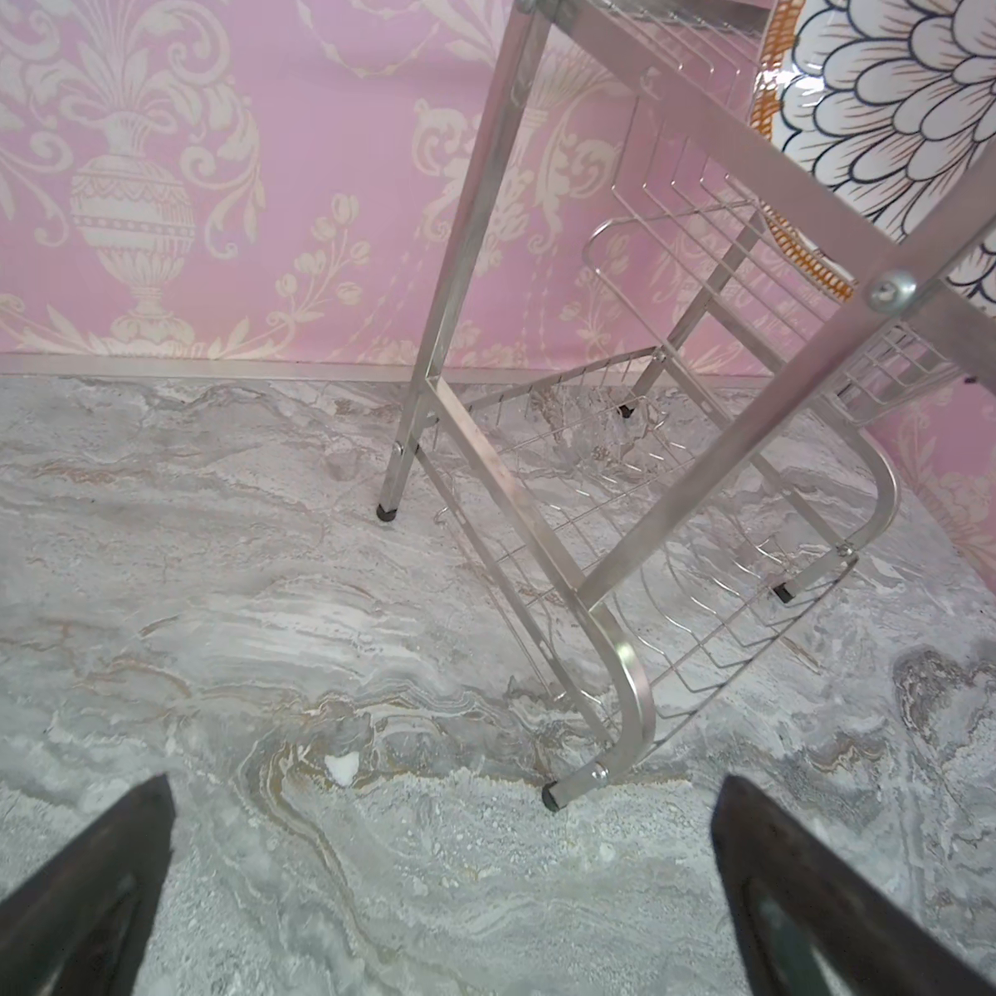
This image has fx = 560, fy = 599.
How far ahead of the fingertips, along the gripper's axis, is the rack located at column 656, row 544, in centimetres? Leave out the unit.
13.2
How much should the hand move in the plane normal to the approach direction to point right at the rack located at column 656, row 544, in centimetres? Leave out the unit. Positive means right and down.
[+8.9, +3.4]
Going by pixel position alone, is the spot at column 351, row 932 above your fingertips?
no
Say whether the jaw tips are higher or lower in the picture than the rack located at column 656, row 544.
lower
